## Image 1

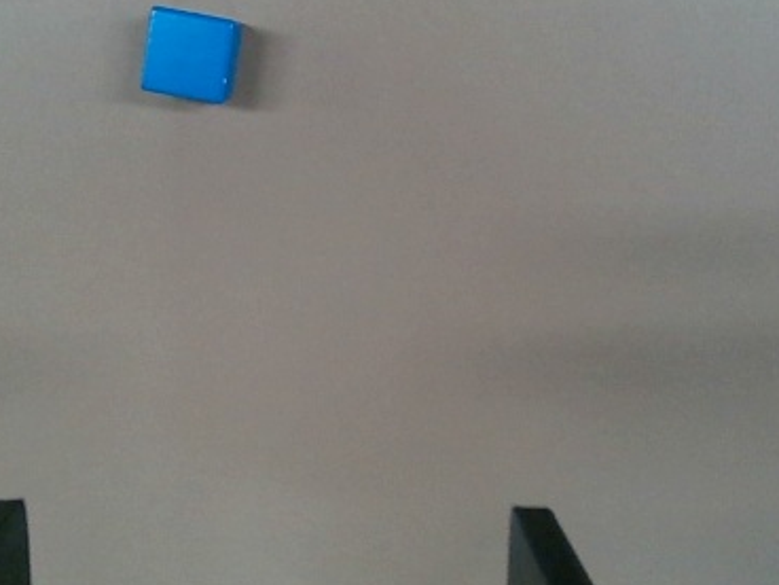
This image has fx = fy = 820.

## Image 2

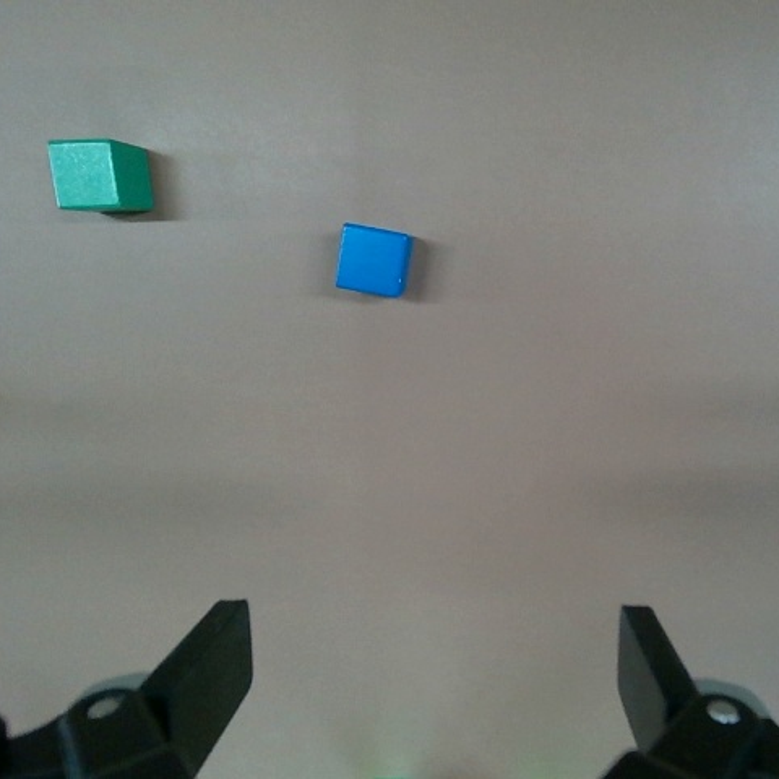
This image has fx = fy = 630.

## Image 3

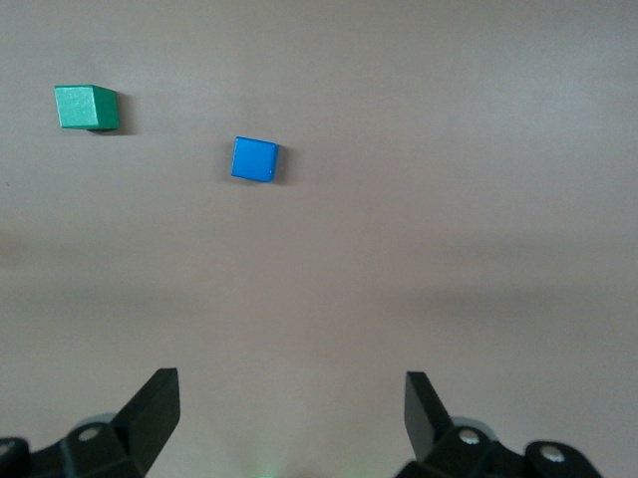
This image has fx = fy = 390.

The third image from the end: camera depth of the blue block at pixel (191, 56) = 475 mm
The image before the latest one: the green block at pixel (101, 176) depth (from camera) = 463 mm
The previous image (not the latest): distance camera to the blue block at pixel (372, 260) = 475 mm
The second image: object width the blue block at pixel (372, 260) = 56 mm
